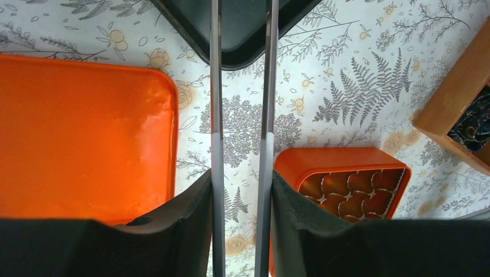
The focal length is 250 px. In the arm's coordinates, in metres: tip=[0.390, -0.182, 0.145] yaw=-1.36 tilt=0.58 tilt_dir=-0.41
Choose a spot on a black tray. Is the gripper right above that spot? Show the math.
Black tray: pixel (188, 12)
Where the gripper would land: (198, 109)
Error right in the picture ≈ -0.005 m
Error up in the picture ≈ 0.093 m
Picture right, in the arm's axes = (cos(yaw), sin(yaw)) = (cos(-1.36), sin(-1.36)) = (0.209, -0.978)
Picture up, in the arm's axes = (-sin(yaw), cos(yaw)) = (0.978, 0.209)
Move = error right * picture right + error up * picture up = -0.005 * (0.209, -0.978) + 0.093 * (0.978, 0.209) = (0.090, 0.024) m
New position = tip + move = (0.390, -0.182) + (0.090, 0.024) = (0.480, -0.158) m
Distance to move = sqrt(0.090^2 + 0.024^2) = 0.093 m
Lined up (within 0.02 m)? 0.093 >= 0.02, so no
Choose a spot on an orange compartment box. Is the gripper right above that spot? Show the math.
Orange compartment box: pixel (352, 179)
Where the gripper would land: (198, 109)
Error right in the picture ≈ 0.194 m
Error up in the picture ≈ -0.105 m
Picture right, in the arm's axes = (cos(yaw), sin(yaw)) = (cos(-1.36), sin(-1.36)) = (0.209, -0.978)
Picture up, in the arm's axes = (-sin(yaw), cos(yaw)) = (0.978, 0.209)
Move = error right * picture right + error up * picture up = 0.194 * (0.209, -0.978) + (-0.105) * (0.978, 0.209) = (-0.062, -0.212) m
New position = tip + move = (0.390, -0.182) + (-0.062, -0.212) = (0.328, -0.394) m
Distance to move = sqrt((-0.062)^2 + (-0.212)^2) = 0.221 m
Lined up (within 0.02 m)? 0.221 >= 0.02, so no
